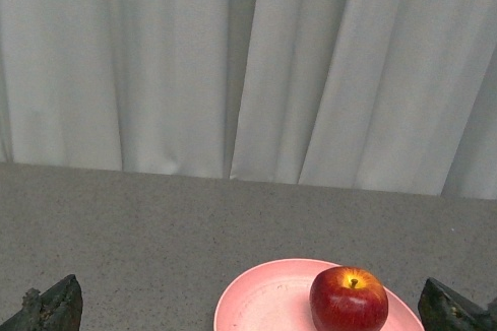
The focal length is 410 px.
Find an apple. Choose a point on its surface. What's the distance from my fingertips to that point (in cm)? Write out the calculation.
Where the fingertips would meet: pixel (250, 290), depth ≈ 10.2 cm
Apple: pixel (349, 302), depth ≈ 39.8 cm
Forward = object depth − fingertip depth = 39.8 − 10.2 = 29.6 cm
Right of the fingertips ≈ 12.7 cm
Down from the fingertips ≈ 6.6 cm
Straight-line distance = √(forward² + right² + down²) = √(29.6² + 12.7² + 6.6²) = 32.9 cm
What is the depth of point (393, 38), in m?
0.61
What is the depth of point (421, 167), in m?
0.72
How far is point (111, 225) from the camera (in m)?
0.60
